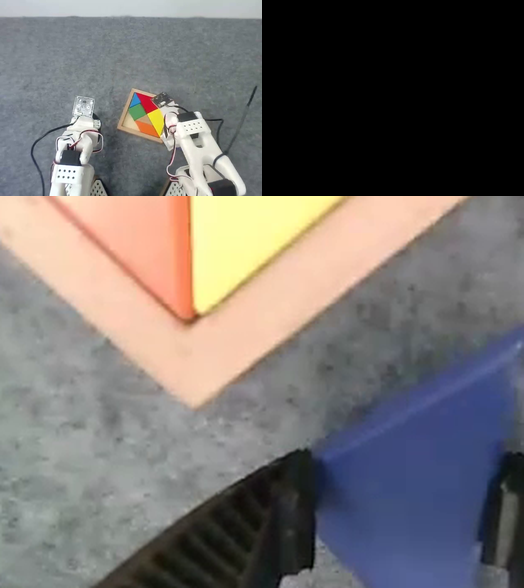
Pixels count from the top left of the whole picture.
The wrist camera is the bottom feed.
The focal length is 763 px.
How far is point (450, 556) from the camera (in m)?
0.124
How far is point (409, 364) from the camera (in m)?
0.120
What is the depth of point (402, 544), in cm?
12.4
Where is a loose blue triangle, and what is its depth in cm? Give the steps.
Position in the image: (428, 433)
Edge pixels: (315, 457), (485, 498)
Span in pixels = √((485 - 315)² + (498 - 457)²) = 175 px
Physical span ≈ 2.7 cm
Distance from the camera = focal length · physical span / span in pixels = 763 · 2.7 / 175 = 11.8 cm
